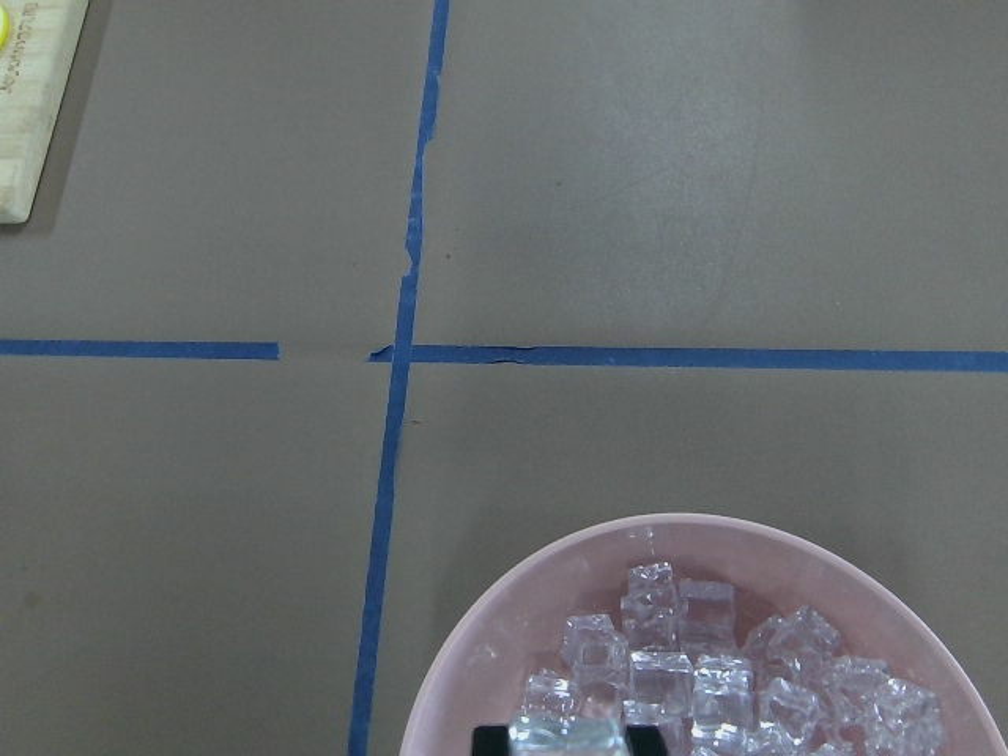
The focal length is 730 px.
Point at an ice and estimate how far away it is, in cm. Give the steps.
Pixel: (789, 707)
Edge pixels: (779, 725), (804, 688)
Size in pixels = √((804 − 779)² + (725 − 688)²) = 45 px
Actual size ≈ 1.7 cm
Distance from the camera = focal length × actual size / size in pixels = 730 × 1.7 / 45 = 27.6 cm
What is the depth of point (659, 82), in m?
0.422
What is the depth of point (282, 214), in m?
0.436
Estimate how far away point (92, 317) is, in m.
0.438
